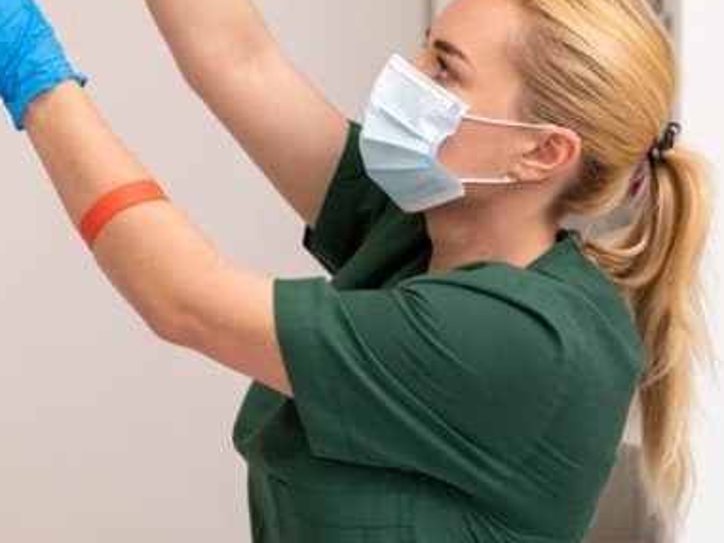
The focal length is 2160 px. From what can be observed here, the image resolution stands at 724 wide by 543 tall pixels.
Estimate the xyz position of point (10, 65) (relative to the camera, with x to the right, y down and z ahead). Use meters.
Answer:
(-0.26, -0.15, 1.60)

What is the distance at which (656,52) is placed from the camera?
1.75 metres

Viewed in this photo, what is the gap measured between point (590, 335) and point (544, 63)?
22 centimetres

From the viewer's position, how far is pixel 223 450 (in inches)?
118

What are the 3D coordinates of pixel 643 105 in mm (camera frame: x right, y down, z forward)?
(223, -132, 1738)

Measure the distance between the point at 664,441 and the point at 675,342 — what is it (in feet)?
0.32

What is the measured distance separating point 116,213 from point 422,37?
4.97ft

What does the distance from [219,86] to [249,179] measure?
108cm

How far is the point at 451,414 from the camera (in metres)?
1.62

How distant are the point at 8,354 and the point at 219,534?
403 mm

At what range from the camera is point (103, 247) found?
1.61m

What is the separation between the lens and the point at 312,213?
2.00 metres

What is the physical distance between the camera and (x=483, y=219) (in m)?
1.79

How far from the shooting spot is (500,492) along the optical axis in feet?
5.45

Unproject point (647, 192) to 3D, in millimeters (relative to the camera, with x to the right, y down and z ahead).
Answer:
(235, -66, 1813)

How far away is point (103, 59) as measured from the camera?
9.47 feet

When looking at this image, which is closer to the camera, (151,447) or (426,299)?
(426,299)

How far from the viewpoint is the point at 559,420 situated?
165 cm

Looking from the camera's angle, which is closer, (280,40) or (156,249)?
(156,249)

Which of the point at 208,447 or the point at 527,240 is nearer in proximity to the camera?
the point at 527,240

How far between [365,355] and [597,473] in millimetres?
244
